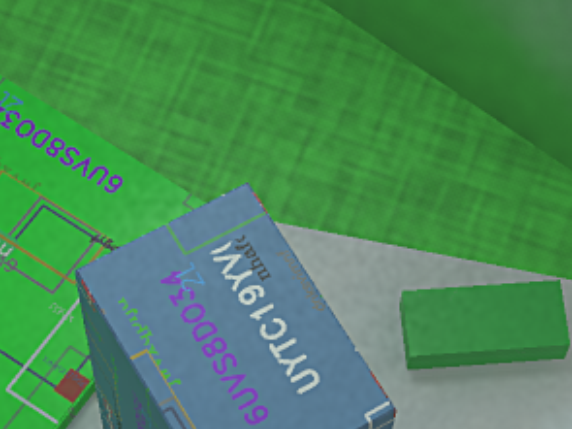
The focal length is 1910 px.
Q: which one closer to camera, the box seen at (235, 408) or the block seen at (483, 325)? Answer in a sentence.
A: Checking the box seen at (235, 408) against the block seen at (483, 325), the one with less depth is the box.
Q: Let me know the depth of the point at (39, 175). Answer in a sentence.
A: Measured from the camera, the point at (39, 175) is 79.3 centimetres away.
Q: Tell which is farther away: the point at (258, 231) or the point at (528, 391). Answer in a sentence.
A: Between the point at (528, 391) and the point at (258, 231), the one that lies farther from the camera is the point at (528, 391).
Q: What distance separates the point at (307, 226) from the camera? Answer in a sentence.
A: The z-distance from the camera to the point at (307, 226) is 79.8 centimetres.
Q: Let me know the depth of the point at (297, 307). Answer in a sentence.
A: The distance between the lens and the point at (297, 307) is 59.7 centimetres.
